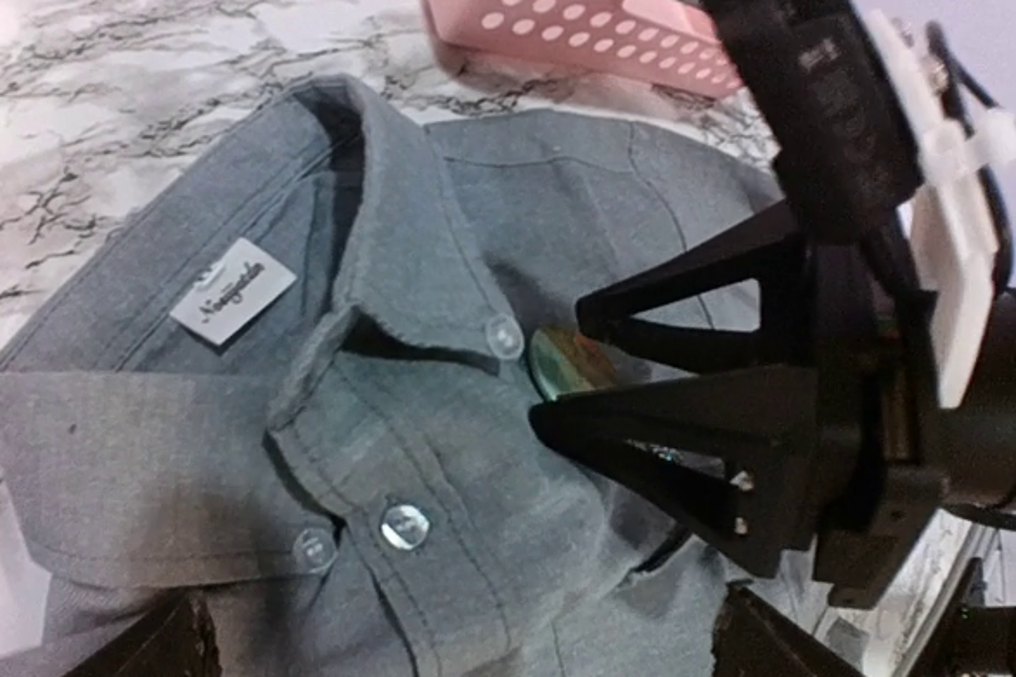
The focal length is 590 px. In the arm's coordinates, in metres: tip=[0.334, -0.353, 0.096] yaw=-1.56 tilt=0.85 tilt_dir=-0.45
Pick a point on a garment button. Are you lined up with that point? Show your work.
Garment button: pixel (405, 527)
Spot straight below the gripper: (374, 595)
Gap right in the image ≈ 0.008 m
Gap up in the image ≈ 0.018 m
Image right, in the arm's axes = (cos(yaw), sin(yaw)) = (cos(-1.56), sin(-1.56)) = (0.011, -1.000)
Image up, in the arm's axes = (-sin(yaw), cos(yaw)) = (1.000, 0.011)
Move = gap right × image right + gap up × image up = 0.008 × (0.011, -1.000) + 0.018 × (1.000, 0.011) = (0.018, -0.008) m
Target = tip + move = (0.334, -0.353) + (0.018, -0.008) = (0.352, -0.361) m
Distance to move = √(0.018² + (-0.008)²) = 0.01970 m
Lined up (within 0.02 m)? 0.01970 < 0.02, so yes
